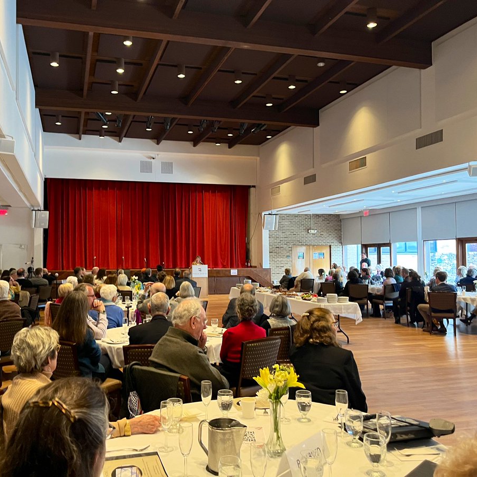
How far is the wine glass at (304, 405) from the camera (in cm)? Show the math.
Edge pixels: (302, 389), (305, 422)
True size ≈ 15.7 cm
Apparent size = sqrt((305 - 302)^2 + (422 - 389)^2) = 33 px
Focal length ≈ 480 px
Depth = focal length * true size / apparent size = 480 * 15.7 / 33 = 228.4 cm
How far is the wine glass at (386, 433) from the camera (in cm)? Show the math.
Edge pixels: (383, 411), (386, 465)
True size ≈ 20.6 cm
Apparent size = sqrt((386 - 383)^2 + (465 - 411)^2) = 54 px
Depth = focal length * true size / apparent size = 480 * 20.6 / 54 = 183.1 cm
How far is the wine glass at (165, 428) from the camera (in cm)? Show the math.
Edge pixels: (166, 400), (166, 452)
True size ≈ 21.5 cm
Apparent size = 452 - 400 = 52 px
Depth = focal length * true size / apparent size = 480 * 21.5 / 52 = 198.5 cm
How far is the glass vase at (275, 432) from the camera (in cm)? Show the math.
Edge pixels: (273, 400), (276, 457)
True size ≈ 23.0 cm
Apparent size = sqrt((276 - 273)^2 + (457 - 400)^2) = 57 px
Depth = focal length * true size / apparent size = 480 * 23.0 / 57 = 193.7 cm
